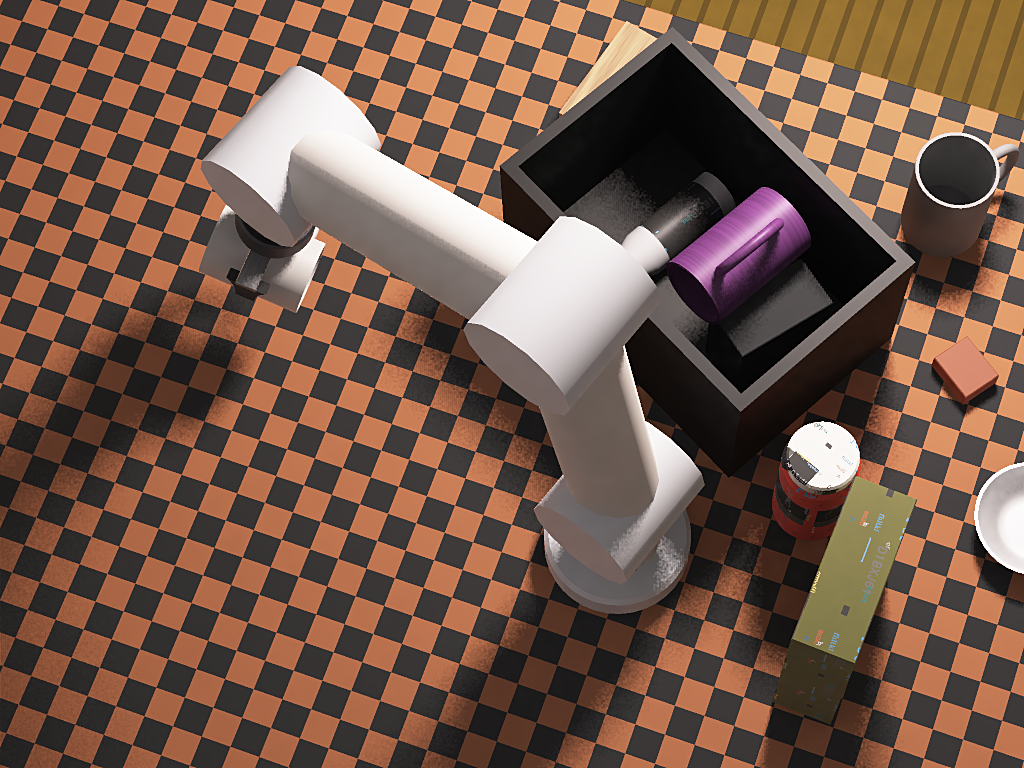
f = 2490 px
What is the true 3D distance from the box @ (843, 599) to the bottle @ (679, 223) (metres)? 0.44
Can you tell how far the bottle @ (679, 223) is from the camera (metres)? 2.24
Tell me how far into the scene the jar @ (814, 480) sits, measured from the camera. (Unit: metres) 2.05
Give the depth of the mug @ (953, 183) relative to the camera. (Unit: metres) 2.28
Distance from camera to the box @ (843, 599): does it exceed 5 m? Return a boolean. False
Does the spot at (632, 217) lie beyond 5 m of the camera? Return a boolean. False
